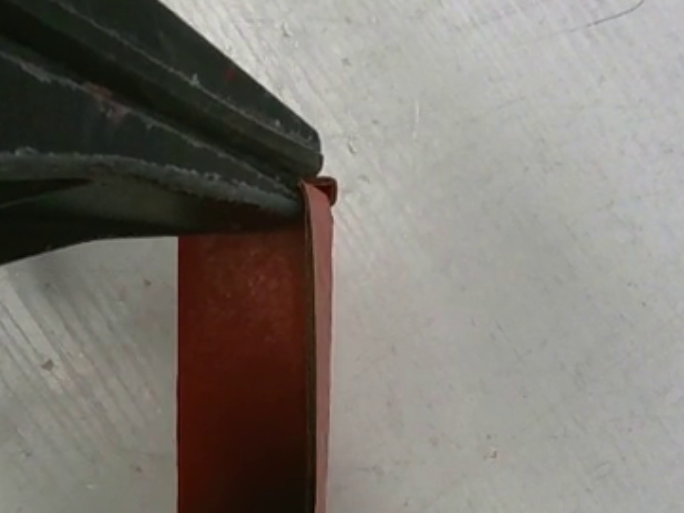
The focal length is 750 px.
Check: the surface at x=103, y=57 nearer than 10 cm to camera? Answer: Yep.
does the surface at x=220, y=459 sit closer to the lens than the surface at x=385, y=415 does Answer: Yep.
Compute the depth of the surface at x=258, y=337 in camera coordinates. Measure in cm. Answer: 11.9
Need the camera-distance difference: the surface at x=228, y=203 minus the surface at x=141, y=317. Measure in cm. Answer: -9.7
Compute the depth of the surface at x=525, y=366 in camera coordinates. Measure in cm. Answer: 21.0
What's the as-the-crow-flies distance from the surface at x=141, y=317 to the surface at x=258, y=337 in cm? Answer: 8.3
